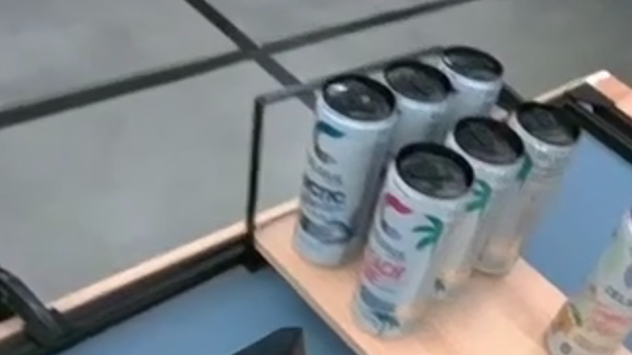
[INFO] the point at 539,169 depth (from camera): 0.5m.
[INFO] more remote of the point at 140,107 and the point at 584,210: The point at 140,107.
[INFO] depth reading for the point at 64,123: 1.9m.
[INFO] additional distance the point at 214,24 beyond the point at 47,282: 0.9m.
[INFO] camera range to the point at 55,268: 1.5m.
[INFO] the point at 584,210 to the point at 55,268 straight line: 1.2m.
